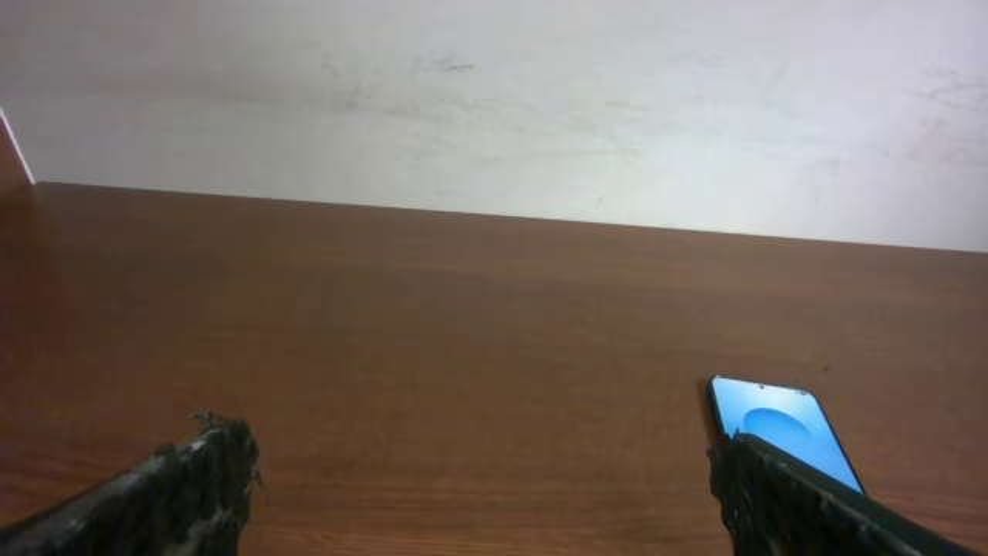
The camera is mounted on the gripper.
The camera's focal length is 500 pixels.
With respect to the fingers, the phone is located on the right.
In the gripper's forward direction, the gap from the tips to the phone measures 0.201 m.
